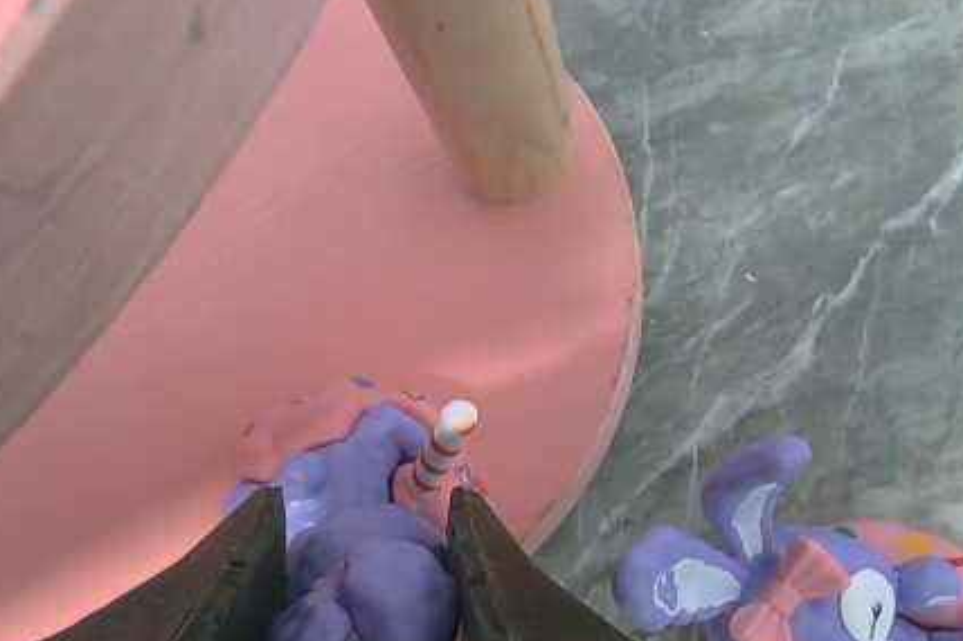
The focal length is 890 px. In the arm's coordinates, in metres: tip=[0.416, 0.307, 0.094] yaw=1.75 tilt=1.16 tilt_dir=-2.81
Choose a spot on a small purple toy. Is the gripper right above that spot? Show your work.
Small purple toy: pixel (793, 594)
Going straight down, the gripper lands at: (366, 514)
Error right in the picture ~ 0.067 m
Error up in the picture ~ -0.013 m
Picture right, in the arm's axes = (cos(yaw), sin(yaw)) = (cos(1.75), sin(1.75)) = (-0.178, 0.984)
Picture up, in the arm's axes = (-sin(yaw), cos(yaw)) = (-0.984, -0.178)
Move = error right * picture right + error up * picture up = 0.067 * (-0.178, 0.984) + (-0.013) * (-0.984, -0.178) = (0.001, 0.068) m
New position = tip + move = (0.416, 0.307) + (0.001, 0.068) = (0.417, 0.375) m
Length of the move = sqrt(0.001**2 + 0.068**2) = 0.068 m
Lined up (within 0.02 m)? 0.068 >= 0.02, so no
